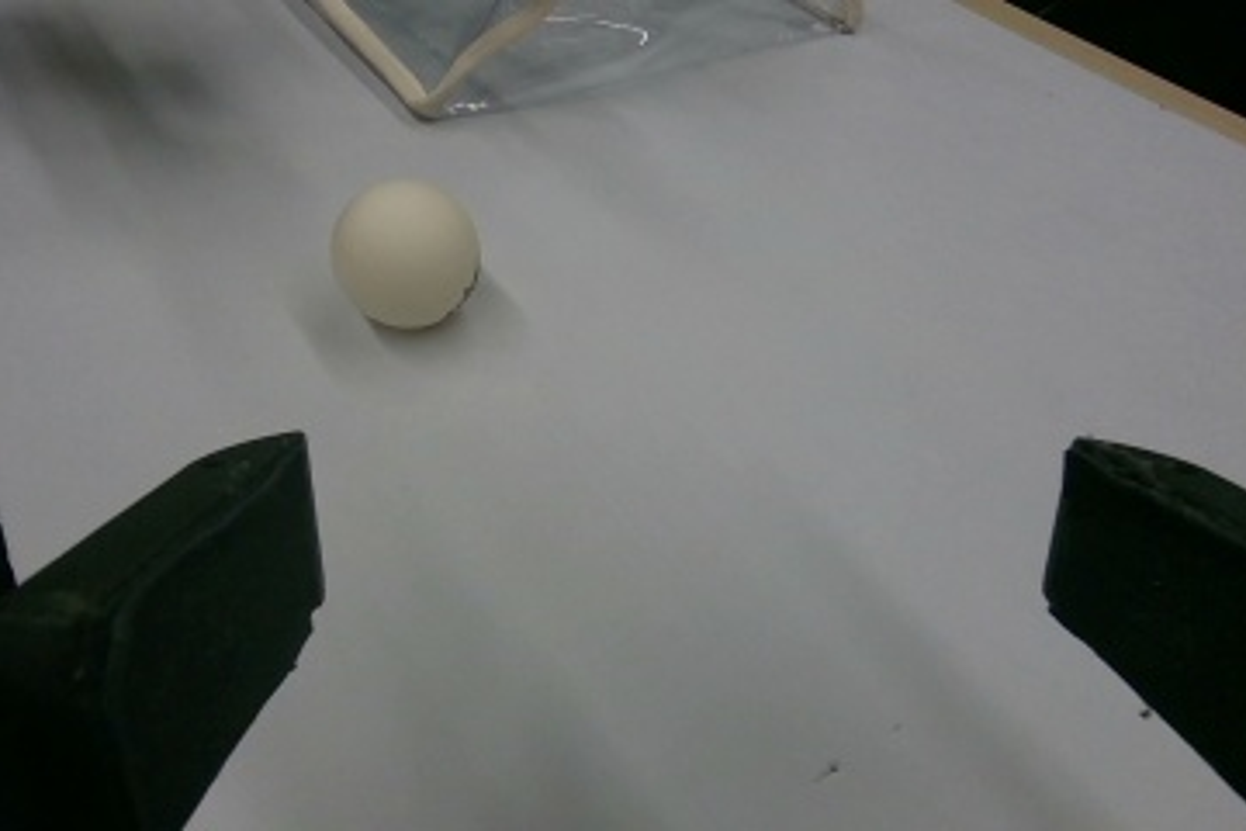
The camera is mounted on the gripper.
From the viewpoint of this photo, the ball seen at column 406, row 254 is 19.3 cm away.
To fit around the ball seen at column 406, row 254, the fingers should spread 3.8 cm.
